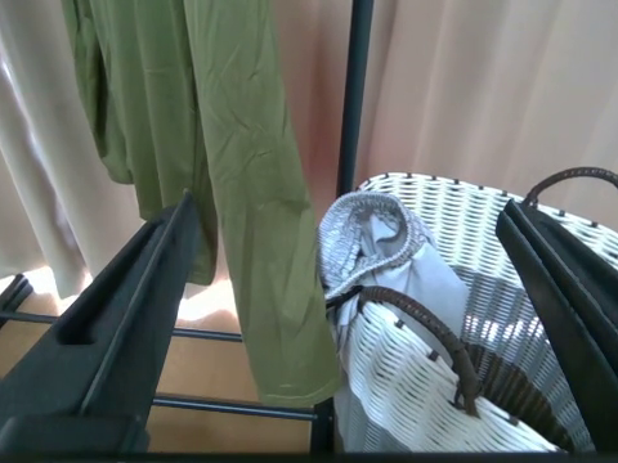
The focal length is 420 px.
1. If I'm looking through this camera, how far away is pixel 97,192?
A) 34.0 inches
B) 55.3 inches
A
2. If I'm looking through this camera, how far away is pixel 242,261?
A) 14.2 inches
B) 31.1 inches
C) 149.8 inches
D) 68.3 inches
A
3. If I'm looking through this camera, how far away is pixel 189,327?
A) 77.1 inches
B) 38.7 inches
B
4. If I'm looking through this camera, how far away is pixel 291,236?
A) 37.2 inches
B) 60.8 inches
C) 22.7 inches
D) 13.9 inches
D
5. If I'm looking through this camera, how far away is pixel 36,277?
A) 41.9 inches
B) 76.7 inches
A
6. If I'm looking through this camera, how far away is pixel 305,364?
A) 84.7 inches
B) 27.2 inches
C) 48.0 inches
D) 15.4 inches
D
